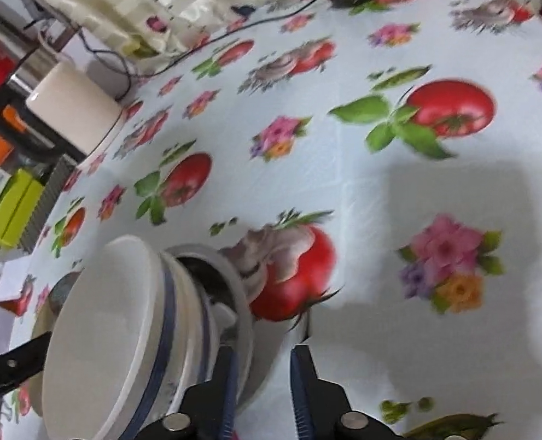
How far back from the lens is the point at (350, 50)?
Maybe 30.9 centimetres.

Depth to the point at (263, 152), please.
Roughly 28.2 centimetres from the viewpoint.

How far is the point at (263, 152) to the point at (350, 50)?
Around 15.0 centimetres, point to point.

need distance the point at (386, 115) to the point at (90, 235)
I'd say 36.9 centimetres.

